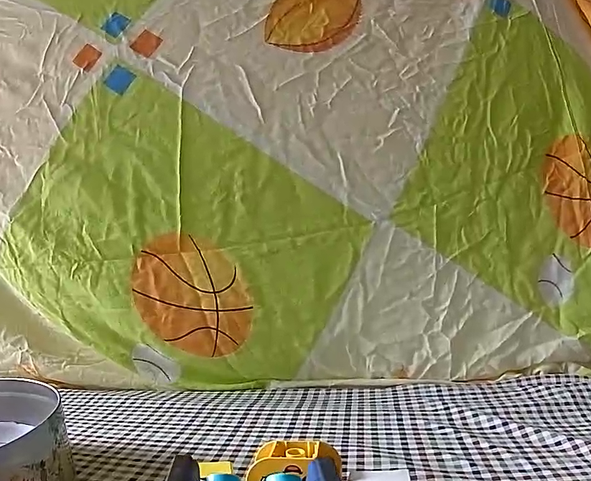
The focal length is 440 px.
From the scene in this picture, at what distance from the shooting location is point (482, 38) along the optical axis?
555mm

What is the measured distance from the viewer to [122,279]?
537 millimetres

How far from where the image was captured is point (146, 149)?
54.5cm

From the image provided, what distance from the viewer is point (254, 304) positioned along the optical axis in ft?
1.75

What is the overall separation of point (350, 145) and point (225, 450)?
0.38m

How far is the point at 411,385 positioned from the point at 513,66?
0.47 meters

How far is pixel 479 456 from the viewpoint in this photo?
31.9cm

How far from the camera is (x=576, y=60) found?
0.55 m

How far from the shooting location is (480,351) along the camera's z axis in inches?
20.65

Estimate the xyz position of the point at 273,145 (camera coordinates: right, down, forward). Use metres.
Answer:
(-0.026, -0.120, 0.545)

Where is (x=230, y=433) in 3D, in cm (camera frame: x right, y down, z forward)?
(-6.3, 18.8, 39.9)

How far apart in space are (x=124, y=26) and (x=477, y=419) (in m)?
0.67

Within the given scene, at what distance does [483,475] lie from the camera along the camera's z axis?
28.4cm

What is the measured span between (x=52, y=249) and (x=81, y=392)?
20.7cm

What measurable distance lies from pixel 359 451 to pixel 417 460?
5.2cm

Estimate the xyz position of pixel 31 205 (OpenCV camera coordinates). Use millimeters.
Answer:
(-362, -69, 542)

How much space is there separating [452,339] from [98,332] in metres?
0.47

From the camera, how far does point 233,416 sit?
1.464 ft
